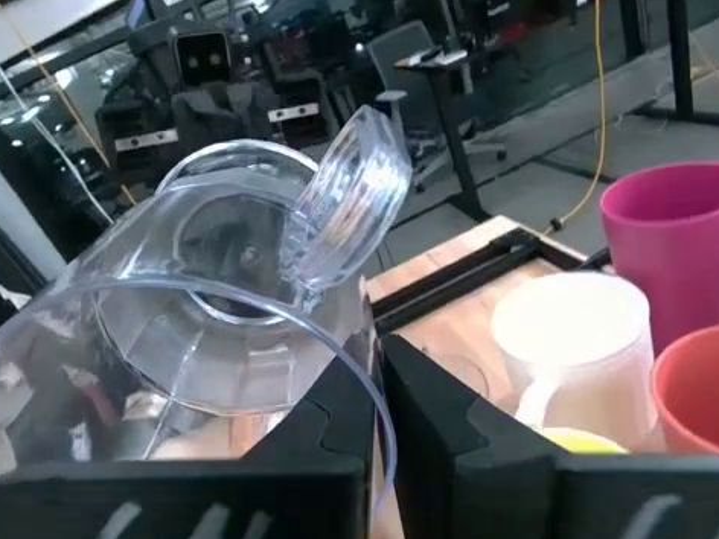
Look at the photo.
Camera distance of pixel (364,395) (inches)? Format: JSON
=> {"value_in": 3.0}
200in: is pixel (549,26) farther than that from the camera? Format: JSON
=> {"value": false}
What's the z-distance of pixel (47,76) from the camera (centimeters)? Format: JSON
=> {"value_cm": 331.5}
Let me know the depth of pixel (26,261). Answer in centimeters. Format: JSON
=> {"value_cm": 339.3}
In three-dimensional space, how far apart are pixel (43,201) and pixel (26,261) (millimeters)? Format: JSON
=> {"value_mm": 471}
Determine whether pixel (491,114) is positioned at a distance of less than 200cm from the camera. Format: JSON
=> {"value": false}
